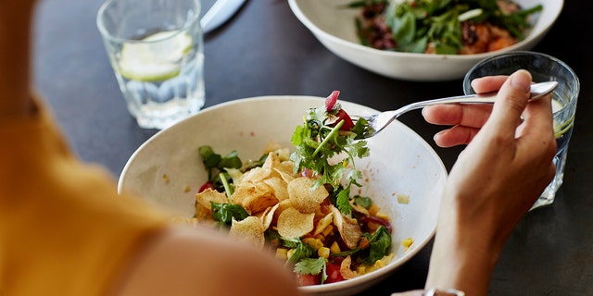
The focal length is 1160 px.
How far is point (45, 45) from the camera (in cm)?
115.8
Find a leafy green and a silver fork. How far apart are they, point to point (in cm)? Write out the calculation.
Leafy green: at (327, 148), depth: about 83.0 cm
Silver fork: at (471, 98), depth: about 81.5 cm
Gap across the image: about 10.7 cm
Depth gap = 83.0 - 81.5 = 1.5 cm
Distance = sqrt(gap across the image^2 + depth gap^2) = sqrt(10.7^2 + 1.5^2) = 10.8 cm
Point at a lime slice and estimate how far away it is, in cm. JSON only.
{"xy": [154, 56], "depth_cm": 99.7}
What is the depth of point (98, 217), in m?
0.509
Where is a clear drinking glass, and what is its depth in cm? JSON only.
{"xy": [560, 99], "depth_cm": 88.6}
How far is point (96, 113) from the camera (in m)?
1.048
